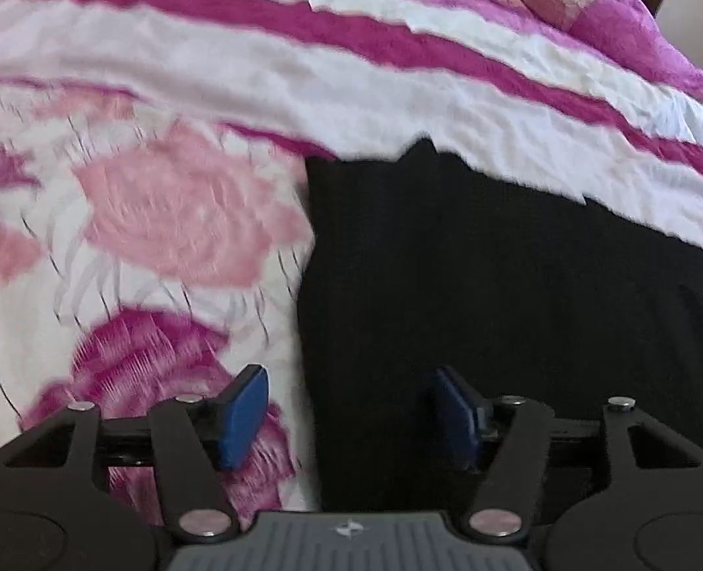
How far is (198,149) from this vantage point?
265mm

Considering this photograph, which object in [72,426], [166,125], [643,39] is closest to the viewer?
[72,426]

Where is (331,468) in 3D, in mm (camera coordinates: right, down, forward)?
(-7, 61, 157)

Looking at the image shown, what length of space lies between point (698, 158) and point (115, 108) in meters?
0.71

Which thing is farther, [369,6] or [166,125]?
[369,6]

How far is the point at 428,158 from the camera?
31.1 centimetres

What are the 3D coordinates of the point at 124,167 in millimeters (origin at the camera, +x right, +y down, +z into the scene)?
(-119, -61, 234)

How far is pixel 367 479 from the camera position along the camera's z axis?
0.15 meters

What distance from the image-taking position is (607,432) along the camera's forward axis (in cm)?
8.3

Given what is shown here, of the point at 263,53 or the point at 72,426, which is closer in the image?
the point at 72,426

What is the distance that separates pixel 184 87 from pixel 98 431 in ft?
0.94

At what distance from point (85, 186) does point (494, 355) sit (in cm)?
20.6

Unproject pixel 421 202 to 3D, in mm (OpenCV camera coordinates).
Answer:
(40, -46, 272)

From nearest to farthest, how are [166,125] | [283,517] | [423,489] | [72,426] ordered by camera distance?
[283,517] → [72,426] → [423,489] → [166,125]

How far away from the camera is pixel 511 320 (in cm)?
22.2

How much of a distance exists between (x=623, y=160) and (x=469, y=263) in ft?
1.00

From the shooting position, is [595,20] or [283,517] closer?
[283,517]

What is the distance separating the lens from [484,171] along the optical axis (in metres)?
0.32

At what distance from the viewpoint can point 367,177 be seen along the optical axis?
0.27 m

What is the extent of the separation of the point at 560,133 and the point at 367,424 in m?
0.38

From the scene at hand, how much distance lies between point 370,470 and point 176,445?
8.9cm

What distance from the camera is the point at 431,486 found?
151 millimetres

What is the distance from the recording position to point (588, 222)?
31.9 cm
